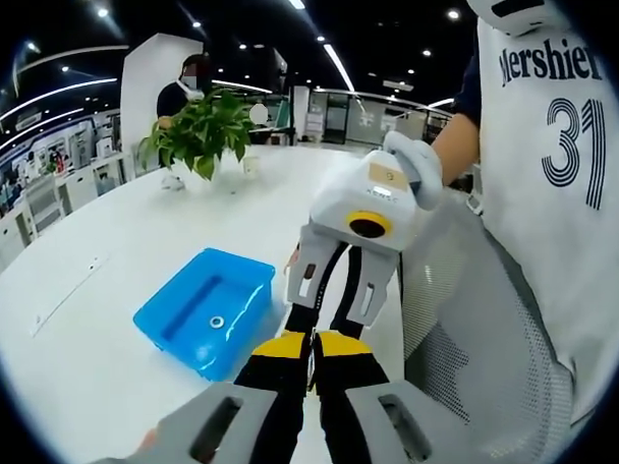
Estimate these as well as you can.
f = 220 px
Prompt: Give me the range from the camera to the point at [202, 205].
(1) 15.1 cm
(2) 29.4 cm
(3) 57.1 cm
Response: 3

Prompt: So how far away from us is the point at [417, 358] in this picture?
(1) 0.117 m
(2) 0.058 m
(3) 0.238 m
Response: 3

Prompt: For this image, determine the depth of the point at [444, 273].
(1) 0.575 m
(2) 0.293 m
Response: 2

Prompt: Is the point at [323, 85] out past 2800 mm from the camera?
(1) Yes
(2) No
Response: 1

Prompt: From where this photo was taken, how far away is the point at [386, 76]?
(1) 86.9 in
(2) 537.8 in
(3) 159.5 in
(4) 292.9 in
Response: 3

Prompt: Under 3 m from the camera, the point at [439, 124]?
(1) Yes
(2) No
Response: 2

